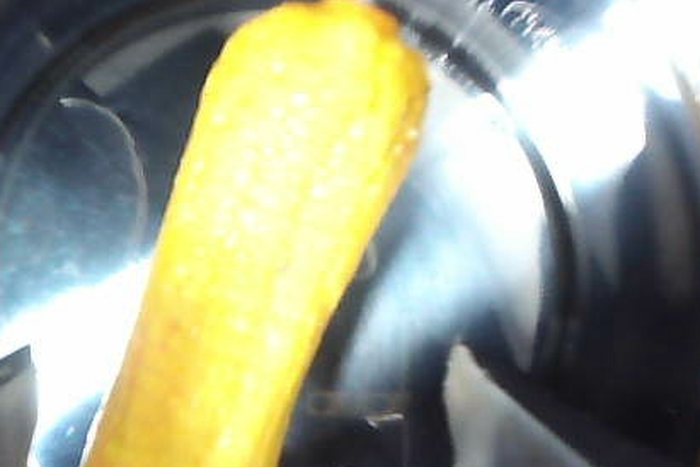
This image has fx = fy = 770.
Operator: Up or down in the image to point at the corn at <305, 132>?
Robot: Up, as the camera sees it.
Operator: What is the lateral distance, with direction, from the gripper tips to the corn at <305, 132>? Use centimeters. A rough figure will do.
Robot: Estimate: 1 cm to the right.
